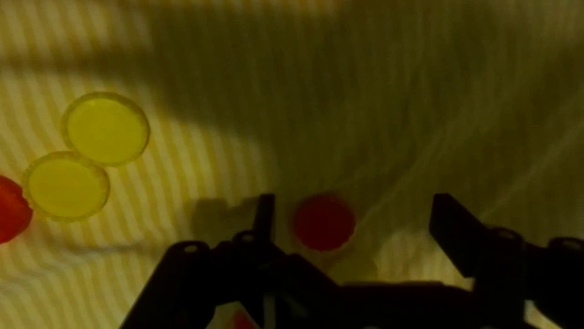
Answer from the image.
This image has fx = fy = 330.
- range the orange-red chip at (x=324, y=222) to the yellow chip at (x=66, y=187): 5 in
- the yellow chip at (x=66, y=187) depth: 6 in
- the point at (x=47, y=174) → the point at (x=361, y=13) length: 6 in
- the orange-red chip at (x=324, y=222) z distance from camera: 7 in
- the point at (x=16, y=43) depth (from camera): 5 in
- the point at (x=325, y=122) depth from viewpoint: 6 in
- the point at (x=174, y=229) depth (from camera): 6 in
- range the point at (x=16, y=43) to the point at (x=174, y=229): 4 in
